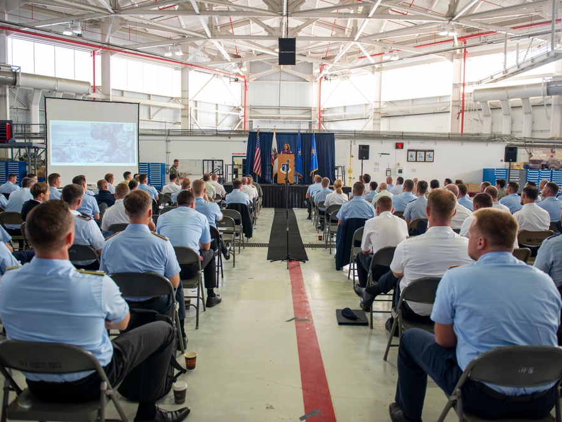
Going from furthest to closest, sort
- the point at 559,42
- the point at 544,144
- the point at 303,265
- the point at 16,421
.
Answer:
the point at 544,144 > the point at 559,42 > the point at 303,265 > the point at 16,421

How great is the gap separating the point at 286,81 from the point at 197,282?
24566 mm

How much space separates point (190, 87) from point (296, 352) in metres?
23.7

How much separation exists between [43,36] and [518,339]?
2104 centimetres

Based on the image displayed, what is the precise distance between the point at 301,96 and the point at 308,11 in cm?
1256

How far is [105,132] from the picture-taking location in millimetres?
12982

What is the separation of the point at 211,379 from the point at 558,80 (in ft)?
60.4

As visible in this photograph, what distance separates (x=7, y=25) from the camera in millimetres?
16032

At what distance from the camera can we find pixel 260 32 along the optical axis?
77.7ft

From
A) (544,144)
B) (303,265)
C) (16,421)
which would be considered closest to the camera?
(16,421)

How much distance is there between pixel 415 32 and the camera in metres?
18.5

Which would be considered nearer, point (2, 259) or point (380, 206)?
point (2, 259)

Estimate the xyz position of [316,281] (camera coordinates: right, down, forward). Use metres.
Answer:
(0.49, 0.95, 5.65)

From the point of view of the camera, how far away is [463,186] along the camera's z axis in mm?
6532

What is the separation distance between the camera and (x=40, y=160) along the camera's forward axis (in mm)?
17069

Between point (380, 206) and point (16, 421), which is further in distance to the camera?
point (380, 206)

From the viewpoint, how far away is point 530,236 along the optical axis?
5063 millimetres

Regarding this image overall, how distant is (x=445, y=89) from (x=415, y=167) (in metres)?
6.61

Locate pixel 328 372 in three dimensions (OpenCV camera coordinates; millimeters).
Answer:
(360, 1209, 3126)

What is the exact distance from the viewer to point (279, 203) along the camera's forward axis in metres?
15.5

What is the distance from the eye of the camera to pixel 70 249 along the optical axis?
149 inches

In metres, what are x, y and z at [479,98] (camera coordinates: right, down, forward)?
(8.99, -5.10, 18.82)
